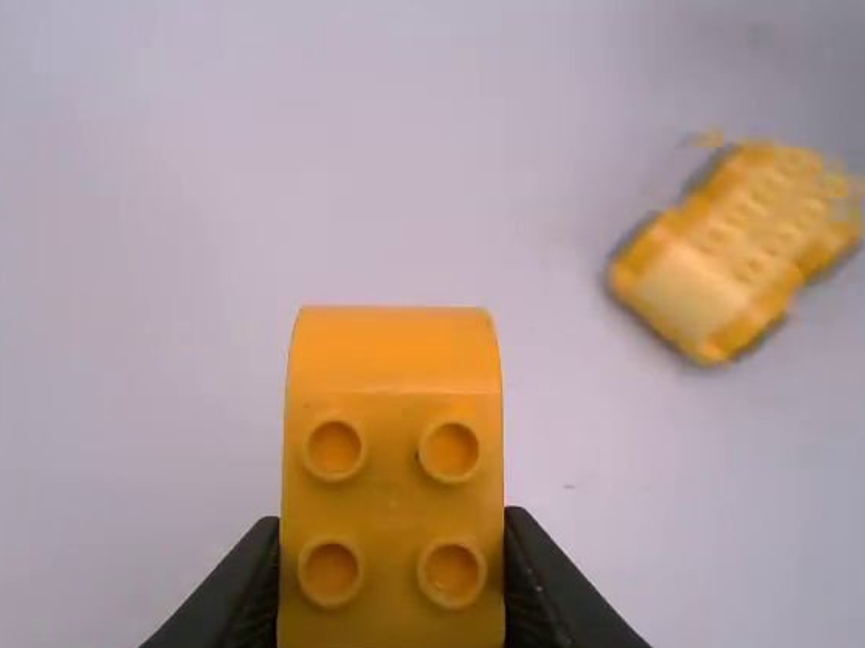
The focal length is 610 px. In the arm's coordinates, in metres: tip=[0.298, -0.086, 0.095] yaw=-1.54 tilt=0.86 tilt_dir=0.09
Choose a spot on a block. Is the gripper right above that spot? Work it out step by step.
Block: pixel (392, 468)
Where the gripper would land: (393, 546)
Gap right in the picture ~ 0.001 m
Gap up in the picture ~ 0.009 m
Picture right, in the arm's axes = (cos(yaw), sin(yaw)) = (cos(-1.54), sin(-1.54)) = (0.031, -1.000)
Picture up, in the arm's axes = (-sin(yaw), cos(yaw)) = (1.000, 0.031)
Move = gap right * picture right + gap up * picture up = 0.001 * (0.031, -1.000) + 0.009 * (1.000, 0.031) = (0.009, -0.001) m
Target = tip + move = (0.298, -0.086) + (0.009, -0.001) = (0.307, -0.087) m
Length of the move = sqrt(0.009**2 + (-0.001)**2) = 0.009 m
Lined up (within 0.02 m)? 0.009 < 0.02, so yes
